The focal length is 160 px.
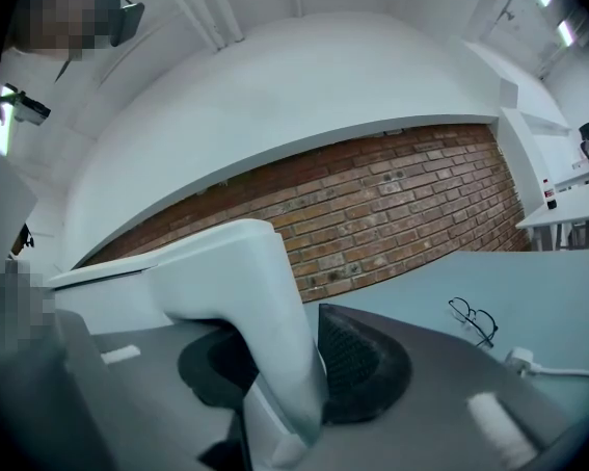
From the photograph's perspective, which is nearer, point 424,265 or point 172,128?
point 424,265

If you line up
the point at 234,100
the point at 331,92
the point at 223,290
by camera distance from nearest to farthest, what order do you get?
the point at 223,290 → the point at 331,92 → the point at 234,100

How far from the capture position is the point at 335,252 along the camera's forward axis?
0.658m

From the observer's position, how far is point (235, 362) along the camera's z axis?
0.210 ft

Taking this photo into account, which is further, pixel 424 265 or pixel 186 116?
pixel 186 116

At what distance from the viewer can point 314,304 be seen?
24.61 inches

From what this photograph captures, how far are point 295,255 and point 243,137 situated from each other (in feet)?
1.908

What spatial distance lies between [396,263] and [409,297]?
0.256 meters

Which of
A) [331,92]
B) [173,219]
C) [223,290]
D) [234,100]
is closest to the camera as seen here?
[223,290]

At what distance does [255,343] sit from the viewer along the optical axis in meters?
0.067

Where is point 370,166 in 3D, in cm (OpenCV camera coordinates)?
(35.8, -32.3, 65.7)

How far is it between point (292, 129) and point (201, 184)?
0.505 m

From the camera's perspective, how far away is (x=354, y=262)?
64.1 cm

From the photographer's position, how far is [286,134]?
0.590 m

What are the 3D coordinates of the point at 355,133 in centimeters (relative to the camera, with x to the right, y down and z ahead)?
(27.6, -45.8, 60.0)

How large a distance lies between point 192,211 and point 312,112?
79.4 cm

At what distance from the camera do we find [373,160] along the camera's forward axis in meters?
0.656

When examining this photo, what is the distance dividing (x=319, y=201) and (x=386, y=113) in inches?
20.22

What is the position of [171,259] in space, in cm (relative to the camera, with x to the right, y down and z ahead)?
(-6.1, 1.2, 6.7)

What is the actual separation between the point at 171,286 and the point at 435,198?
943mm

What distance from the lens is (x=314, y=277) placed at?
26.08 inches

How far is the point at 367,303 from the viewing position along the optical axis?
471 mm
